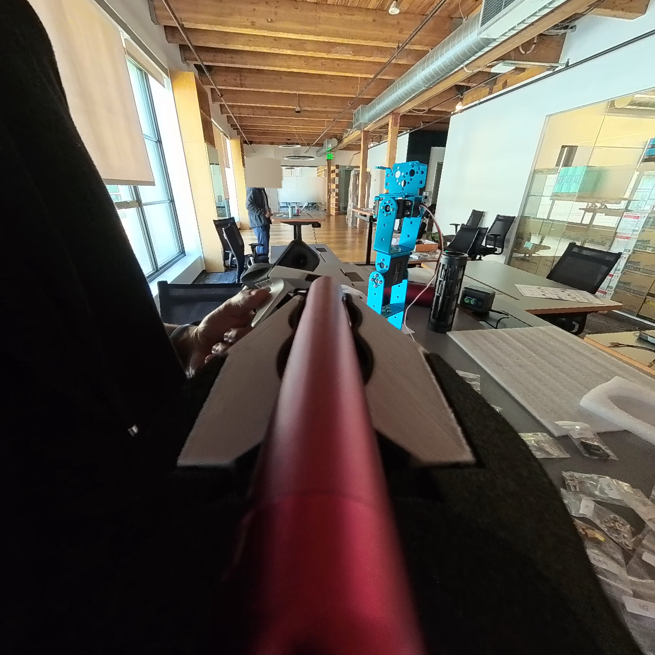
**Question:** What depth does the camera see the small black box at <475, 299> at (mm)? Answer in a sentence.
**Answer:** In this image, the depth of the small black box at <475, 299> is roughly 771 mm.

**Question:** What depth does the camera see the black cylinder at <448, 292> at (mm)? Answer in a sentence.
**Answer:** In this image, the depth of the black cylinder at <448, 292> is roughly 627 mm.

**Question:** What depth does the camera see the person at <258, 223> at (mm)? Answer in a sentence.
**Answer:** In this image, the depth of the person at <258, 223> is roughly 3822 mm.

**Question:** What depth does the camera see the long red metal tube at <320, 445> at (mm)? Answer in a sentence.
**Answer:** In this image, the depth of the long red metal tube at <320, 445> is roughly 57 mm.

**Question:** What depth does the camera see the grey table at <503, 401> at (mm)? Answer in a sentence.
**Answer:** In this image, the depth of the grey table at <503, 401> is roughly 451 mm.

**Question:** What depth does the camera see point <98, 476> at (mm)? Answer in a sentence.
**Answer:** In this image, the depth of point <98, 476> is roughly 170 mm.

